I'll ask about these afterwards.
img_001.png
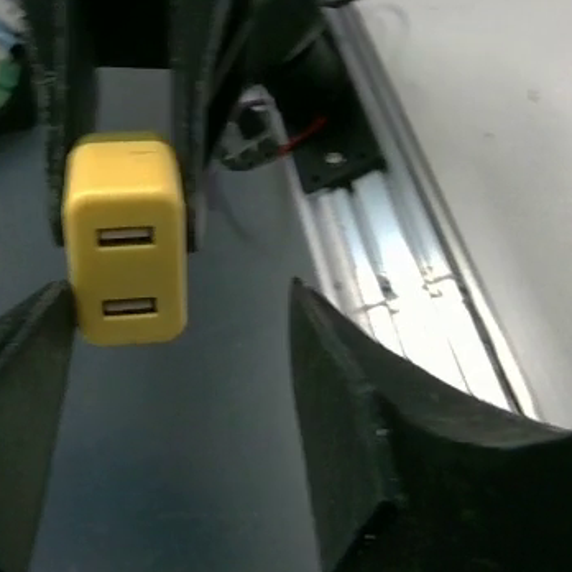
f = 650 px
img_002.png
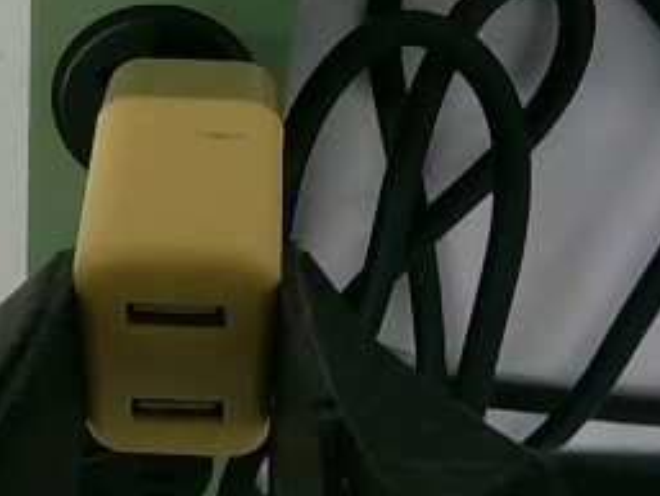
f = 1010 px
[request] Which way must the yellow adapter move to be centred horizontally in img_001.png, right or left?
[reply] Right.
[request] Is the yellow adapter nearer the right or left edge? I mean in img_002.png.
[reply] Left.
